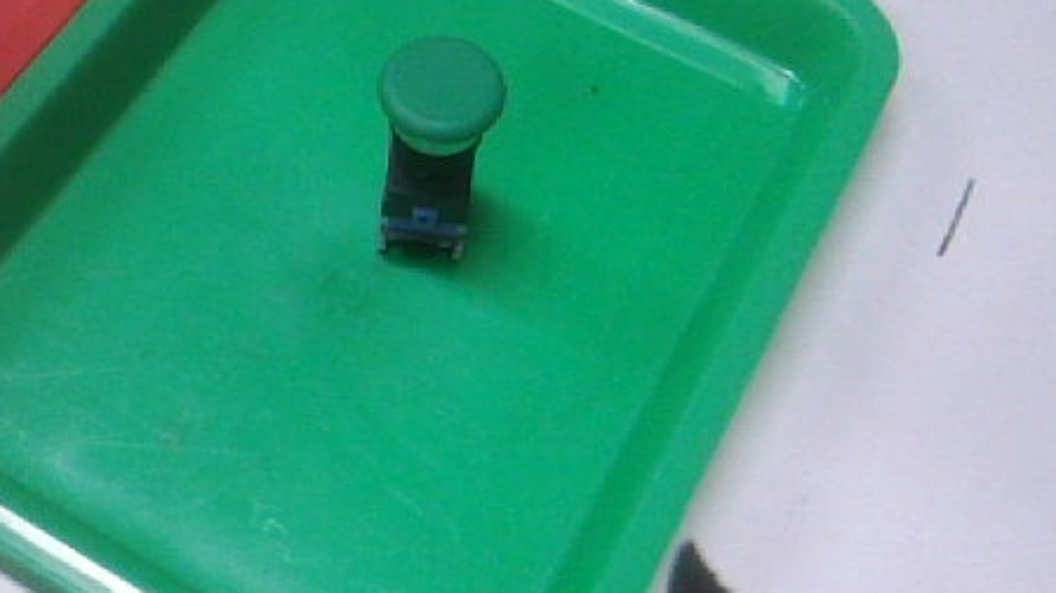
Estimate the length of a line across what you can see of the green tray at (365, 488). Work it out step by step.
True span ≈ 25.8 cm
Edges: (12, 87), (716, 439)
Span in the image = √((716 - 12)² + (439 - 87)²) = 787 px
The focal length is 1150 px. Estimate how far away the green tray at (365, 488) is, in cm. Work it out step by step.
Distance from the camera = focal length · true span / span in the image = 1150 · 25.8 / 787 = 37.7 cm
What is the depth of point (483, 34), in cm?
45.0
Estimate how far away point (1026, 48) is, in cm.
45.9
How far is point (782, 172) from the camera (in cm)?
41.6
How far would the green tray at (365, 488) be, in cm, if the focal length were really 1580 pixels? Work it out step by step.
Distance from the camera = focal length · true span / span in the image = 1580 · 25.8 / 787 = 51.8 cm
